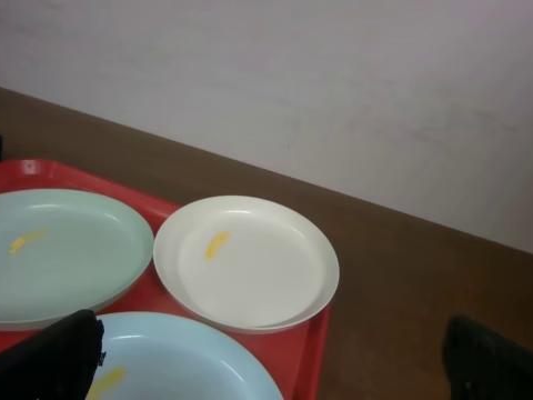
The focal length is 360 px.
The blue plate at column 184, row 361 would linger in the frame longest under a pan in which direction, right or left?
left
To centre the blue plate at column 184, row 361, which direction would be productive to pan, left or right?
left
